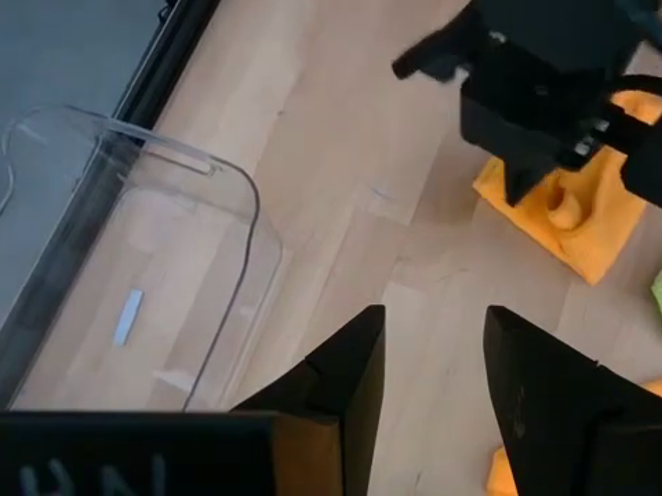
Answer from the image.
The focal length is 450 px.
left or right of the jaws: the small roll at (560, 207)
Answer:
Right.
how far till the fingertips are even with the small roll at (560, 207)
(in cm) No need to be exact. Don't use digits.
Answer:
Twenty-four centimetres.
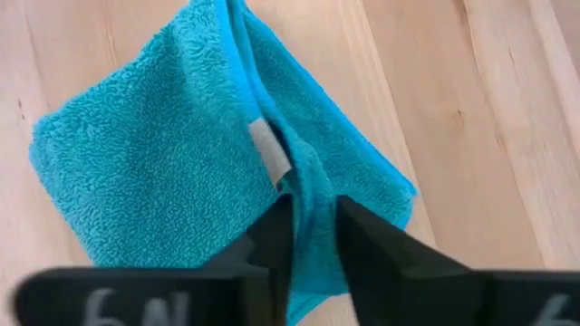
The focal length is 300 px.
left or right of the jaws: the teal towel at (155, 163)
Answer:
Left.
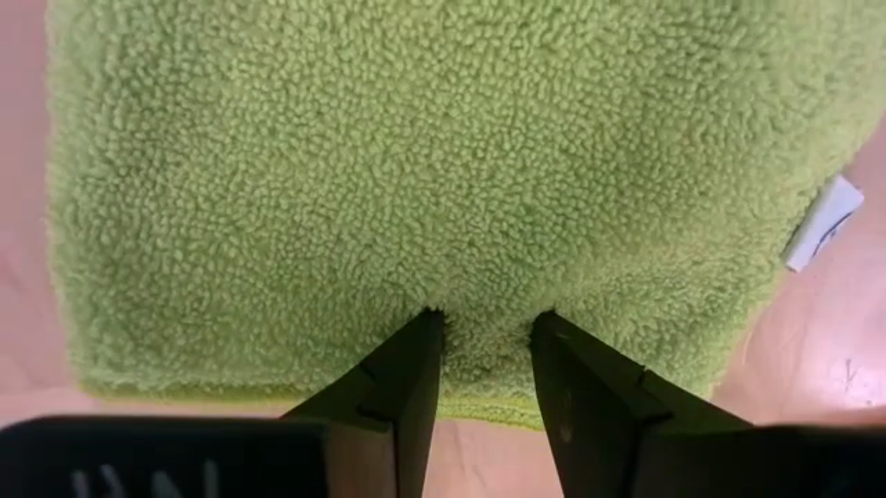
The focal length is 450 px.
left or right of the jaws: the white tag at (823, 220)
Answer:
Right.
